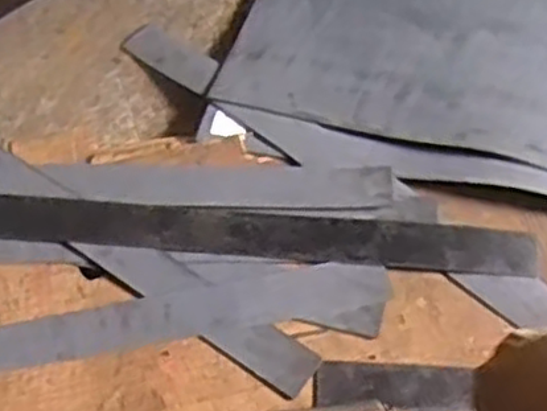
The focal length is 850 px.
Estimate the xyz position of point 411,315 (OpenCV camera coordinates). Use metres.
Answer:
(0.136, 0.108, 0.829)

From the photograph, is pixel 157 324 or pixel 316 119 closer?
pixel 157 324

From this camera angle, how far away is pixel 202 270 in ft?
2.83

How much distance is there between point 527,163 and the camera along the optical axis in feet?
2.86

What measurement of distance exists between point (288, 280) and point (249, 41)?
0.32m

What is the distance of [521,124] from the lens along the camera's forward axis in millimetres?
897

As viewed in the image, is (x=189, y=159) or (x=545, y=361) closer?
(x=545, y=361)

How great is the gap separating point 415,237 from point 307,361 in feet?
0.56

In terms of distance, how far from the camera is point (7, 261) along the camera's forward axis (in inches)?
34.66

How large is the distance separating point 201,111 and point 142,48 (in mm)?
128

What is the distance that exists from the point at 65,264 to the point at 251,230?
19.4 cm

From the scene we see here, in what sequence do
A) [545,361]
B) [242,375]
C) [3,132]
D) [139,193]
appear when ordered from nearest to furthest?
[545,361], [242,375], [139,193], [3,132]

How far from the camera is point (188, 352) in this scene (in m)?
0.83

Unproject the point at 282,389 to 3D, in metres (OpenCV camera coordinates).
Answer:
(0.008, 0.175, 0.805)

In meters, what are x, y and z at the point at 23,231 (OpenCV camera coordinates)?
(-0.261, 0.028, 0.890)

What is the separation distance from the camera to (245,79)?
984mm

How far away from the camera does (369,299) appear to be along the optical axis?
2.747ft

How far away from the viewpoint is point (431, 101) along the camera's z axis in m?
0.94

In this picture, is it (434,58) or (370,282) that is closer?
(370,282)

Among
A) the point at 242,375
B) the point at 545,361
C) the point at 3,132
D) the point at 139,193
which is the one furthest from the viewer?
the point at 3,132

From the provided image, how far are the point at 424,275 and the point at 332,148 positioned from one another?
175 mm

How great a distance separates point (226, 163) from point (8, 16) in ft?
1.23

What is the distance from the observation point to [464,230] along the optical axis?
86.0 cm
